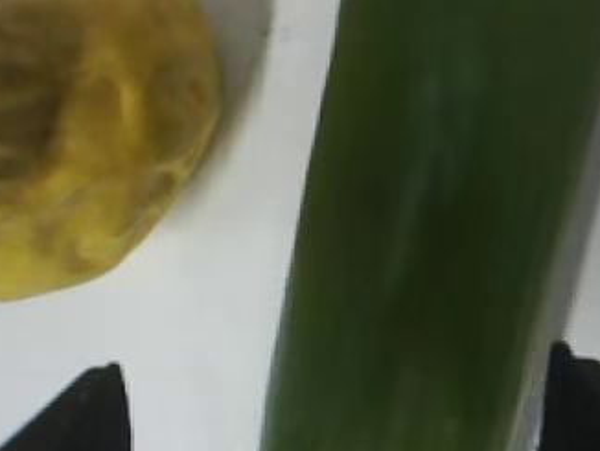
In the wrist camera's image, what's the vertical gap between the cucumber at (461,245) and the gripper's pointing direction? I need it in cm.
1.7 cm up.
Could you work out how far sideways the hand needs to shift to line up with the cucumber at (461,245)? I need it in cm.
1.8 cm right.
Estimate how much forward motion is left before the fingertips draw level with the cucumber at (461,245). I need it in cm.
1.7 cm.
